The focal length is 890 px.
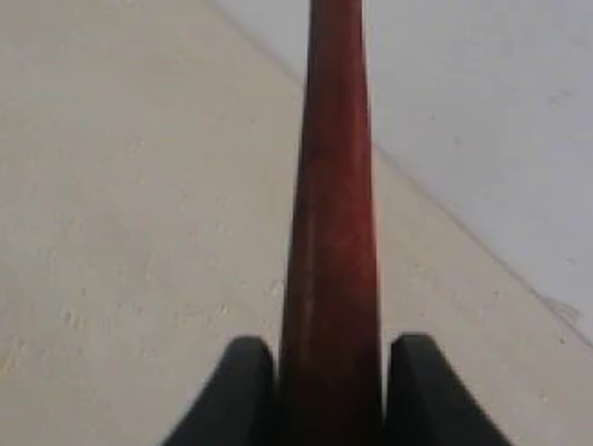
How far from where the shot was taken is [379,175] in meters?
0.572

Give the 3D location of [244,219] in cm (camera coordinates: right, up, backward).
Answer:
(-2.9, 0.2, -50.1)

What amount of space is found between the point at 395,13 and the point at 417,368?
0.441 meters

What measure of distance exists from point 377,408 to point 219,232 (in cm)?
38.6

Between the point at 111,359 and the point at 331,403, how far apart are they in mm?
323

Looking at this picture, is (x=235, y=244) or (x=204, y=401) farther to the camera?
(x=235, y=244)

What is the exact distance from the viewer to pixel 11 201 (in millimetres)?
449

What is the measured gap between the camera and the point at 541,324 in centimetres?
53.9

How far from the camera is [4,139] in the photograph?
475 mm

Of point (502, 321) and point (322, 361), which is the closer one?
point (322, 361)

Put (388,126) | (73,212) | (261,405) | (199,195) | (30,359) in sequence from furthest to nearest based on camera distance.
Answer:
(388,126) > (199,195) > (73,212) > (30,359) > (261,405)

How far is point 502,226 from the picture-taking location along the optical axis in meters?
0.533

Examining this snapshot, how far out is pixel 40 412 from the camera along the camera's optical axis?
383 millimetres

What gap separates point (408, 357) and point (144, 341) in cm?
33.0

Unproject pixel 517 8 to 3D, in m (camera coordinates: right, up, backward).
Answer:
(0.117, 0.114, -0.466)

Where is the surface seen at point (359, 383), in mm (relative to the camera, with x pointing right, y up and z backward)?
(7, -18, -105)

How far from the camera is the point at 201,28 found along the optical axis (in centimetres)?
60.7

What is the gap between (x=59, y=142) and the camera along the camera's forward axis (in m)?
0.487

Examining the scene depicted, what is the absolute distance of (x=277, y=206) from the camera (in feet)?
1.702

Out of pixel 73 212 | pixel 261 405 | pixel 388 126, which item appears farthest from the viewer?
pixel 388 126

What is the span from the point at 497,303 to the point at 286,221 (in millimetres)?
137

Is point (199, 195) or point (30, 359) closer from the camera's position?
point (30, 359)

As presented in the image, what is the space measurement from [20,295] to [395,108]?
252 millimetres
